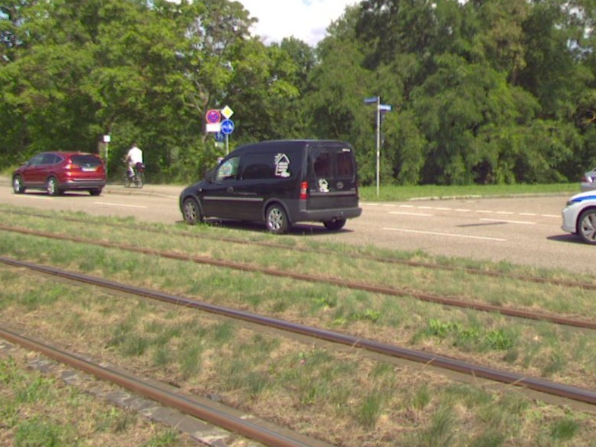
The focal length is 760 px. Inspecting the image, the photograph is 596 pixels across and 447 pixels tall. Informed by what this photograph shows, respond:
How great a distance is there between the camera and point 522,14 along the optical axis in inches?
1362

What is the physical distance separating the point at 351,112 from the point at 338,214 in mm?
22623

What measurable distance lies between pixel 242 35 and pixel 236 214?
2453 cm

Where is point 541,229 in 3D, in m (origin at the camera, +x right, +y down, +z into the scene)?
(4.99, 0.15, 15.10)

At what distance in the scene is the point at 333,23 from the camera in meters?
77.5

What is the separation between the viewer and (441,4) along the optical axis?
3381cm

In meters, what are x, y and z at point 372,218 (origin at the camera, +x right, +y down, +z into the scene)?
(1.35, -0.09, 13.53)

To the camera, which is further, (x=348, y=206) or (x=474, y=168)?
(x=474, y=168)

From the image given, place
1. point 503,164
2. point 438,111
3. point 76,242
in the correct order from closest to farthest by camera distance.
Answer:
point 76,242, point 438,111, point 503,164

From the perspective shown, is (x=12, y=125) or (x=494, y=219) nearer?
(x=494, y=219)

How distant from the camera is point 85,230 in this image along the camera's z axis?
39.7 feet

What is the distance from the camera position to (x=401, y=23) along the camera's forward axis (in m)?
35.7

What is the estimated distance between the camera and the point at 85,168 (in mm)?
27141

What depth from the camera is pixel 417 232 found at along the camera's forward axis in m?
14.5

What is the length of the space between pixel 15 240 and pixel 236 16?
26.8m

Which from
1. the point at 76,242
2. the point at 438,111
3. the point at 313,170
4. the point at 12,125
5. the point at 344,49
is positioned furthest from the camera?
the point at 12,125

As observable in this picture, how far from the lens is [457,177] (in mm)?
35549

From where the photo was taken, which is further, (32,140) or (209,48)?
(32,140)

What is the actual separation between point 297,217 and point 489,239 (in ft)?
11.3

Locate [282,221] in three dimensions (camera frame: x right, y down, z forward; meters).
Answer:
(-0.25, -0.05, 14.22)

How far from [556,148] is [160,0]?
2287cm

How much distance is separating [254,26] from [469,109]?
415 inches

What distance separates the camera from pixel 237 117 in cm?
3760
